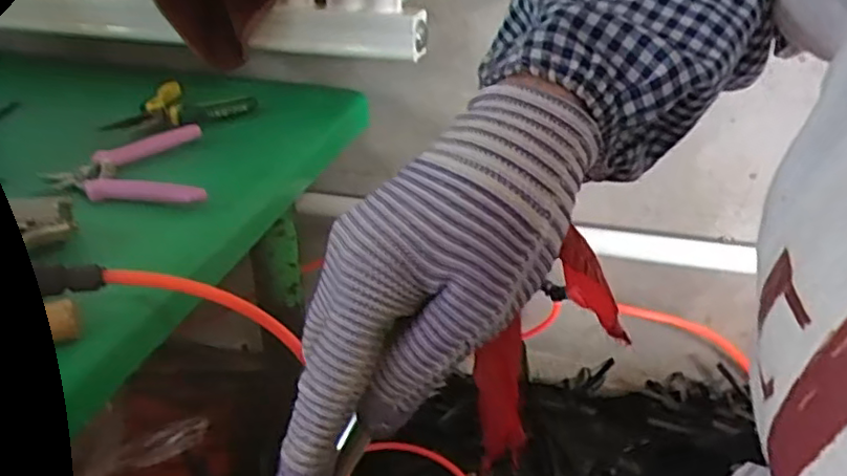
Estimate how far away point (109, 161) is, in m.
0.545
